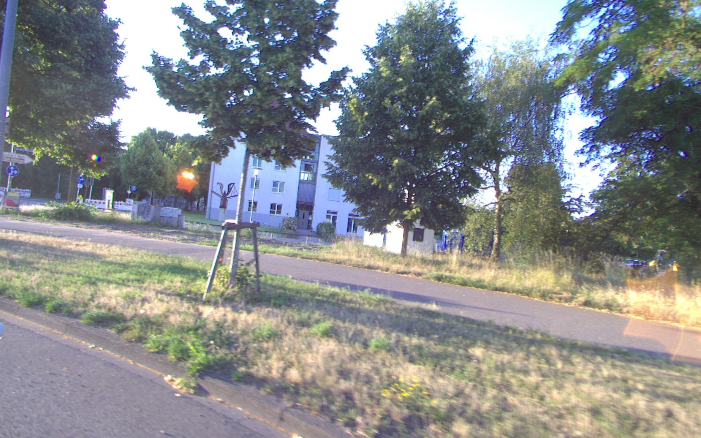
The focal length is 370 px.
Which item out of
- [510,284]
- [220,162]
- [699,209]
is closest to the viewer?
[220,162]

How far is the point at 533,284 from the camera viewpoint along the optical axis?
11.0m

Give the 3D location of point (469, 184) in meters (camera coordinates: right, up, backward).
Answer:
(4.16, 1.17, -13.10)

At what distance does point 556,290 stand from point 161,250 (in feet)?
38.7

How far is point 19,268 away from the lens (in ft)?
21.7

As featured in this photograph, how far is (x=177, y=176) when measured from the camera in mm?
67954

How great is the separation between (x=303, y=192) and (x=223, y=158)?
1657 inches

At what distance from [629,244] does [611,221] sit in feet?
7.74

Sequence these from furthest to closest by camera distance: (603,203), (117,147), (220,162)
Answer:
(117,147) → (603,203) → (220,162)

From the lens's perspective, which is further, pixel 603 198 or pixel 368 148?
pixel 603 198

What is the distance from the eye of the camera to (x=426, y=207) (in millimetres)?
12460

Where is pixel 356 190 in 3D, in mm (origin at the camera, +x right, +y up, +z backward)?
(241, 1008, -13924)

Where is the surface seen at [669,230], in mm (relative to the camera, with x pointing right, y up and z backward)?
(16925, -590, -19636)

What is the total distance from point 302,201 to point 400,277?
38241 millimetres

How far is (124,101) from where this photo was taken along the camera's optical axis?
11257 millimetres

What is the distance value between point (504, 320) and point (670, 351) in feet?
8.41

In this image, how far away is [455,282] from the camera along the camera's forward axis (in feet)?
35.7

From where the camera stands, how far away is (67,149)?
20415 mm

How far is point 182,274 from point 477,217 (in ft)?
42.9

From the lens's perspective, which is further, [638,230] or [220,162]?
[638,230]

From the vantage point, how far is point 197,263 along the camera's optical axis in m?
9.72

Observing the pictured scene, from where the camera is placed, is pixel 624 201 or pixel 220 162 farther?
pixel 624 201

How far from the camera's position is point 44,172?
60302 mm
